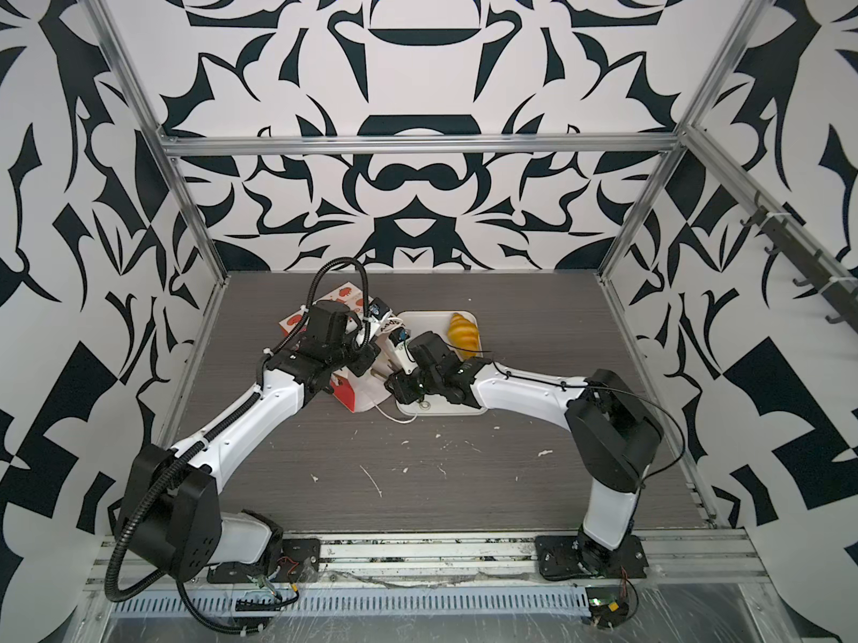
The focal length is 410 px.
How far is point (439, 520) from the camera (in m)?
0.801
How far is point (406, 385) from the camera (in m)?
0.814
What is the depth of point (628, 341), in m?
1.128
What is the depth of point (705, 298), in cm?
87.7
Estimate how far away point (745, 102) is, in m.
0.792
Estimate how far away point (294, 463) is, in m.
0.871
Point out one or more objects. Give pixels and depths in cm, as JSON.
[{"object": "aluminium cage frame", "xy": [732, 554], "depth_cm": 77.0}]
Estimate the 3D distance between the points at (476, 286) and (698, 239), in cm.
56.3
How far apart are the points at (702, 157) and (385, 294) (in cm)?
83.7
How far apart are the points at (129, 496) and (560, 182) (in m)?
1.071
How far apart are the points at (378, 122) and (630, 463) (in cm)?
82.9
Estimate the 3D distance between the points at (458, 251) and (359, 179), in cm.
37.1
